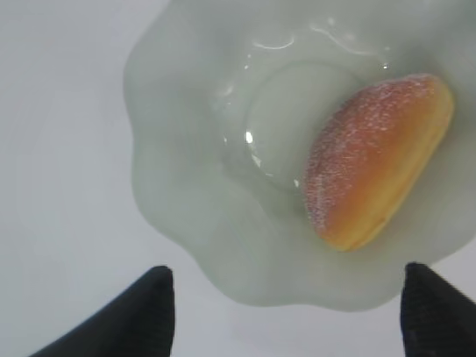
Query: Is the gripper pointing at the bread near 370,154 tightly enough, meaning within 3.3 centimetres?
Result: No
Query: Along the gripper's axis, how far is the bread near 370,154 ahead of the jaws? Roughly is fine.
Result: 12 centimetres
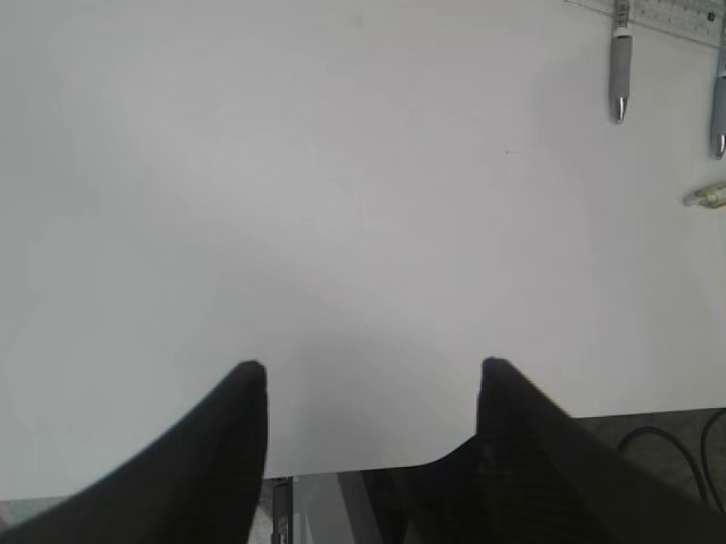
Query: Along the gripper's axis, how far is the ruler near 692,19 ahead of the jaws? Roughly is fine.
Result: 31 centimetres
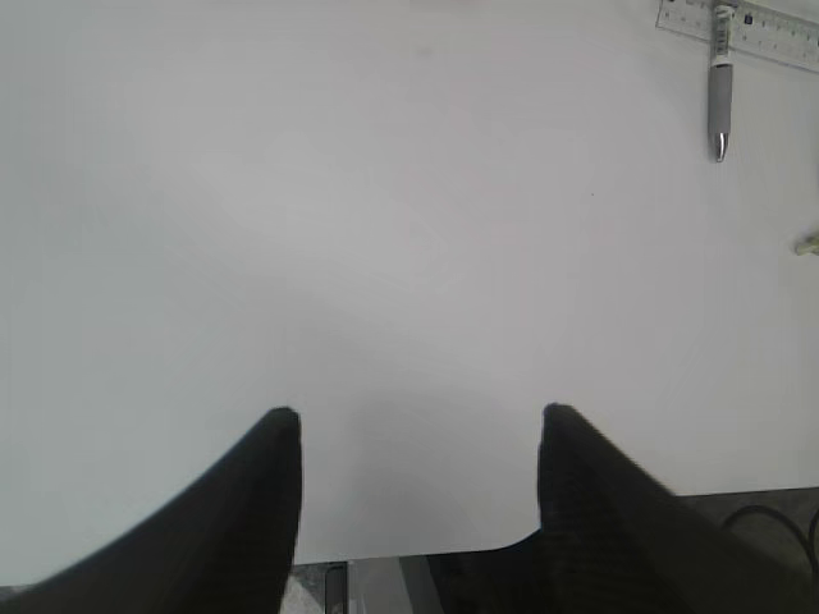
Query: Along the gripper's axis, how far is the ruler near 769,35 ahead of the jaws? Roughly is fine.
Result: 31 centimetres
